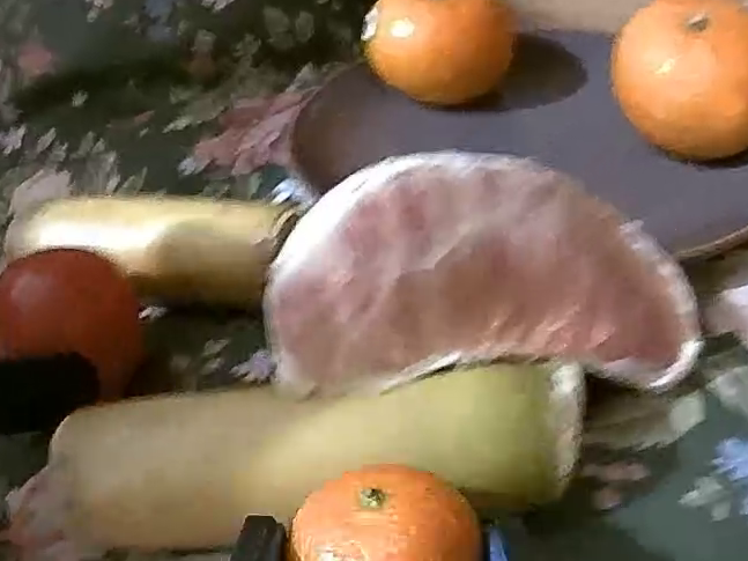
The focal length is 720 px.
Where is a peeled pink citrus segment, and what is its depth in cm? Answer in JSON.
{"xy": [420, 266], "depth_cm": 14.6}
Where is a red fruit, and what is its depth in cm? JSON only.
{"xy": [53, 303], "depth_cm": 17.3}
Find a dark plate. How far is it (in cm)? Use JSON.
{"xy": [555, 110], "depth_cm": 28.6}
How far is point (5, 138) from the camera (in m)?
0.35
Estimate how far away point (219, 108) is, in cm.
32.0
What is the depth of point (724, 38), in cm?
21.0
